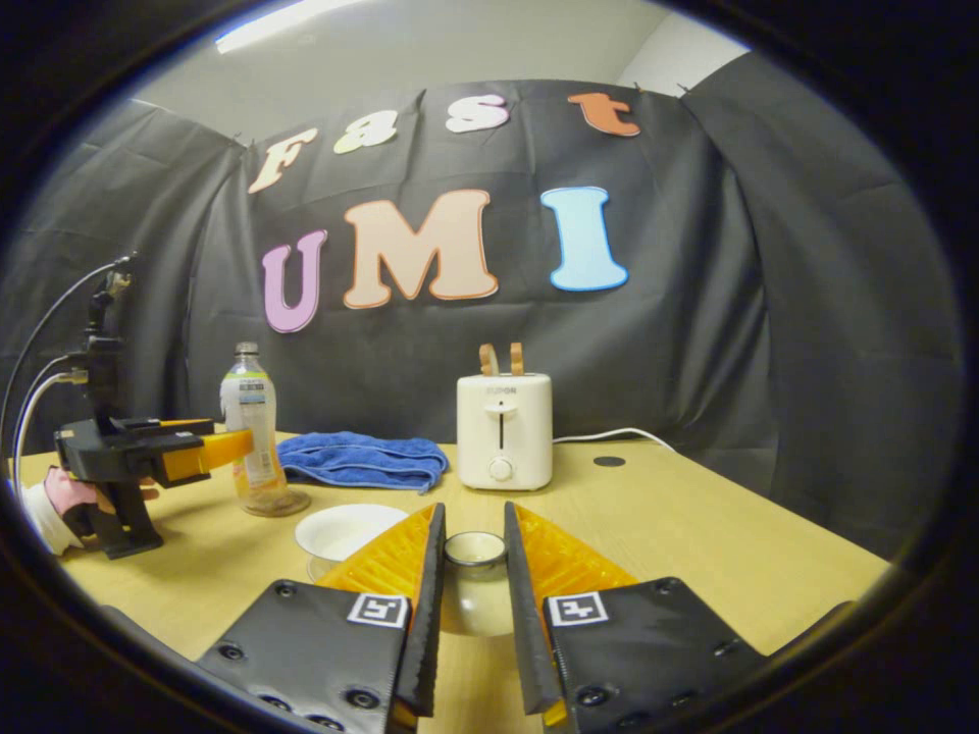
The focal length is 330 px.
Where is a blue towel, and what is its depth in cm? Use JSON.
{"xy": [348, 460], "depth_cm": 46.8}
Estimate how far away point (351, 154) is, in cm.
83.3
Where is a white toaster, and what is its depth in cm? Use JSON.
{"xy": [502, 401], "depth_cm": 42.2}
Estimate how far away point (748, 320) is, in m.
0.548
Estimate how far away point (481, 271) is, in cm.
76.4
